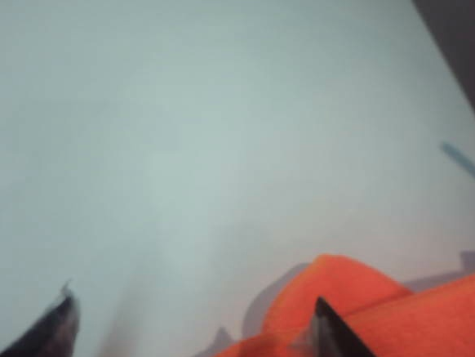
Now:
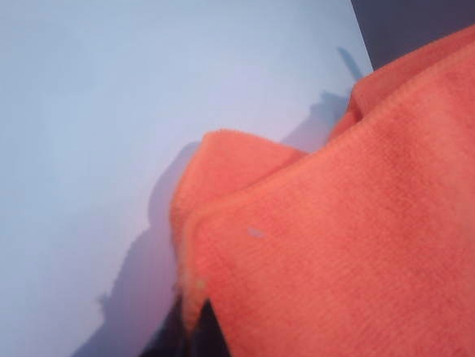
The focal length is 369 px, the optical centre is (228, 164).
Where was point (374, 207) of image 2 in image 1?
out of view
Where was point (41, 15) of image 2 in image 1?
[188, 128]
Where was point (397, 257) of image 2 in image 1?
out of view
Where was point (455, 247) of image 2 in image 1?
out of view
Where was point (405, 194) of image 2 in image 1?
out of view
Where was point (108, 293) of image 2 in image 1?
out of view
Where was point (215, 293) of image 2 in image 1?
out of view
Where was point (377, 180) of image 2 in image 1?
out of view
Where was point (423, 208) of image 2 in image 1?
out of view
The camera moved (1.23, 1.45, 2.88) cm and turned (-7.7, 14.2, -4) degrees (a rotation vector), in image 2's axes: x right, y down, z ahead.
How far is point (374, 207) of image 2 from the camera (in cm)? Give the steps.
Same point in image 1: out of view, so can't triangulate
Depth by eye ≈ 15.1 cm
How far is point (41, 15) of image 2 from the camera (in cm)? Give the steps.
Same point in image 1: (188, 128)
Lens distortion: small
Corrected for the turn = (188, 128) rotated by (7.7, -14.2, 4) degrees = (93, 67)
Disparity in x = 93 − 41 = 52 px
Pixels from centre = 93 − 228 = -135 px
Depth = (focal length × move right − pixels from centre × move ahead) ÷ disparity = (369 × 1.23 − (-135) × 2.88) ÷ 52 = (453.87 − (-388.8)) ÷ 52 = 842.67 ÷ 52 = 16.2 cm
